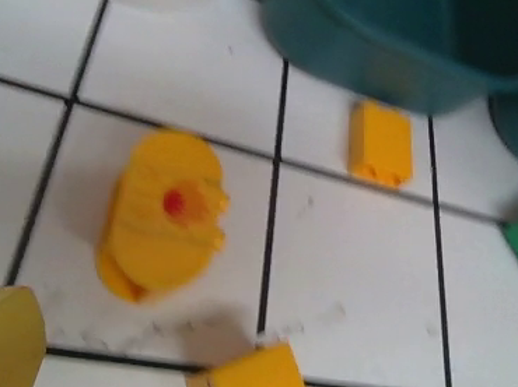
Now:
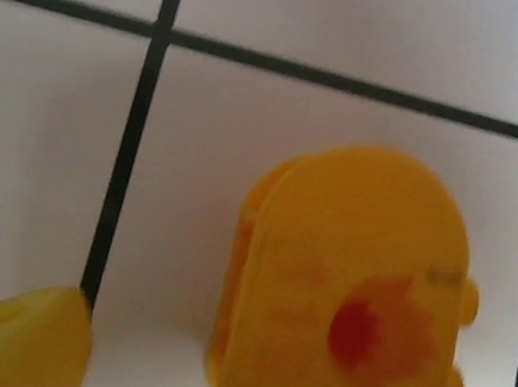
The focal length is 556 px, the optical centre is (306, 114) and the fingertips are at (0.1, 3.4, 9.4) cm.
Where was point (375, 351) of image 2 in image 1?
[182, 209]
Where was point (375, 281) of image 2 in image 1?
[181, 181]
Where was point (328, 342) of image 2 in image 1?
[162, 204]
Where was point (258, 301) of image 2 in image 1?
[130, 186]
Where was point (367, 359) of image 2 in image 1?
[179, 212]
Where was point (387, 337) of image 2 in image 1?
[187, 204]
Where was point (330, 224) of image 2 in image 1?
[161, 158]
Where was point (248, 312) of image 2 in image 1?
[126, 190]
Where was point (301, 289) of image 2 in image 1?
[149, 182]
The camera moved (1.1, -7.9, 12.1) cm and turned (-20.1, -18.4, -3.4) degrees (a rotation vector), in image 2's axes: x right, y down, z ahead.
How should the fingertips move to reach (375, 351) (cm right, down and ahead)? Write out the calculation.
Match in image 1: (182, 209)
Lens distortion: small
Without the rotation = (182, 209) rotated by (20.1, 18.4, 3.4) degrees = (365, 8)
Parallax in y = 8 − 351 = -343 px
Pixels from centre = 8 − 114 = -106 px
Depth = (focal length × move down − pixels from centre × move ahead) / parallax = (556 × (-7.9) − (-106) × 12.1) / (-343) = (-4392.4 − (-1282.6)) / (-343) = -3109.8 / (-343) = 9.1 cm
Right of the camera = (x − centre x) × depth / focal length = (375 − 306) × 9.1 / 556 = 1.1 cm
Down from the camera = (y − centre y) × depth / focal length = (351 − 114) × 9.1 / 556 = 3.9 cm
From the fingertips = (right, down, depth) − fingertips = (1.1, 3.9, 9.1) − (0.1, 3.4, 9.4) = (1.0, 0.5, -0.3) cm
Between the fingers? yes
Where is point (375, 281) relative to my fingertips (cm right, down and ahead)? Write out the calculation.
Match in image 1: (181, 181)
Lens distortion: small
Without the rotation = (181, 181) rotated by (20.1, 18.4, 3.4) degrees = (365, -20)
Parallax in y = -20 − 281 = -301 px
Pixels from centre = -20 − 114 = -134 px
Depth = (focal length × move down − pixels from centre × move ahead) / parallax = (556 × (-7.9) − (-134) × 12.1) / (-301) = (-4392.4 − (-1621.4)) / (-301) = -2771 / (-301) = 9.2 cm
Right of the camera = (x − centre x) × depth / focal length = (375 − 306) × 9.2 / 556 = 1.1 cm
Down from the camera = (y − centre y) × depth / focal length = (281 − 114) × 9.2 / 556 = 2.8 cm
From the fingertips = (right, down, depth) − fingertips = (1.1, 2.8, 9.2) − (0.1, 3.4, 9.4) = (1.0, -0.6, -0.2) cm
Between the fingers? yes
